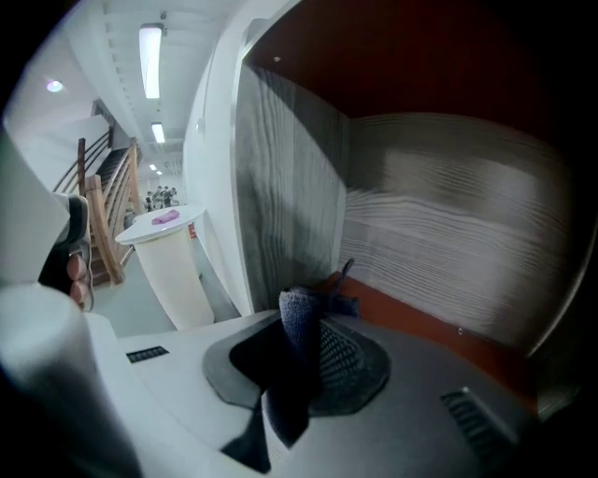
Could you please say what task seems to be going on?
Handling a dark blue fabric item at a cabinet
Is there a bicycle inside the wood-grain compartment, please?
No, there is no bicycle inside the compartment.
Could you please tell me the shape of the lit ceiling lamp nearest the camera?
It is a long, narrow rectangle.
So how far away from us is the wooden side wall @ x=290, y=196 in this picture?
0.107 m.
